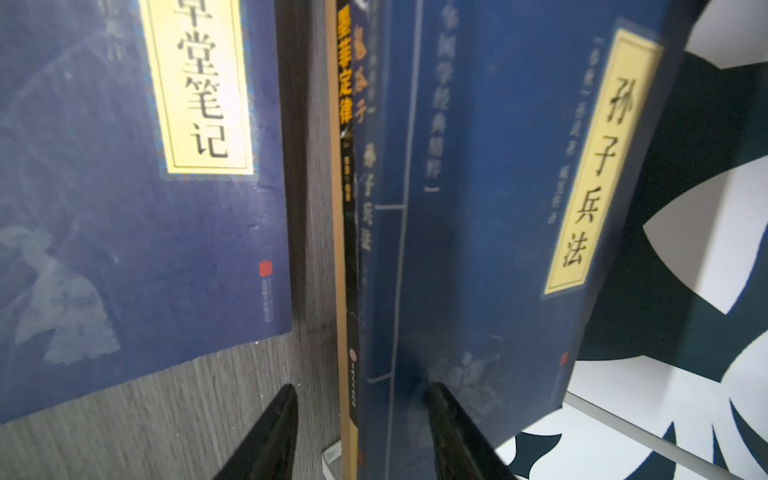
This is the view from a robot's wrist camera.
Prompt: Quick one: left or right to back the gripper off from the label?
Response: left

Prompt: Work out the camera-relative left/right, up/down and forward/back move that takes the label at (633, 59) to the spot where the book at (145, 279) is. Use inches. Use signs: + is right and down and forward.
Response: [-7.3, 3.0, 0.3]

